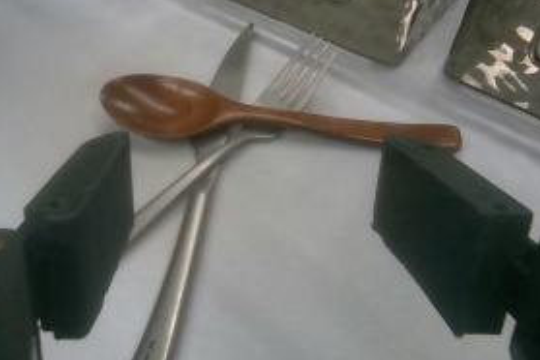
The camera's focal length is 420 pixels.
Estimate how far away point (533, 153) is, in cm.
19.9
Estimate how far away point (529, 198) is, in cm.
18.6
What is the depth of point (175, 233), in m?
0.194
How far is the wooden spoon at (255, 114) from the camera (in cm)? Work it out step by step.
Actual size ≈ 18.2 cm
Edge pixels: (100, 101), (459, 131)
Apparent size = √((459 − 100)² + (131 − 101)²) = 360 px
Depth = focal length × actual size / apparent size = 420 × 18.2 / 360 = 21.2 cm
